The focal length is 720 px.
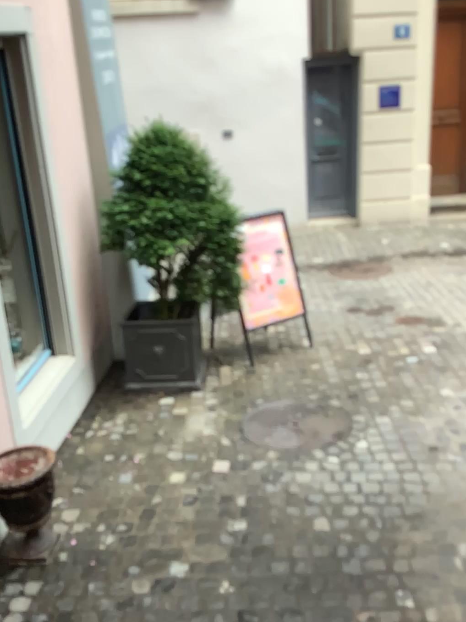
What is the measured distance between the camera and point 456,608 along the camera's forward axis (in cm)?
307

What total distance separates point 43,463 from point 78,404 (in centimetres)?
143

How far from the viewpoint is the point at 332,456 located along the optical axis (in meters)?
4.23

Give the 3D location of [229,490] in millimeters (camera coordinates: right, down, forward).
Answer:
(-18, 977, 3972)

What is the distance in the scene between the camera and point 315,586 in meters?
3.24

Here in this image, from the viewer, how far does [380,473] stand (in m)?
4.02

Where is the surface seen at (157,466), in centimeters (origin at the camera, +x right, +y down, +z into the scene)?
(-44, 91, 428)

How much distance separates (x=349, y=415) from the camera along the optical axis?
471cm

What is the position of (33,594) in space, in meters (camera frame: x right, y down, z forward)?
(-0.90, 1.27, 3.34)

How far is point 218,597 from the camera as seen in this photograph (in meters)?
3.23

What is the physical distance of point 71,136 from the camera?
490cm

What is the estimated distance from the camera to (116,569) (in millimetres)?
3458

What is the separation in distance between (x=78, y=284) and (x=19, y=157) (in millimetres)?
960

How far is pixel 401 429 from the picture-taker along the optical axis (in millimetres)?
4486
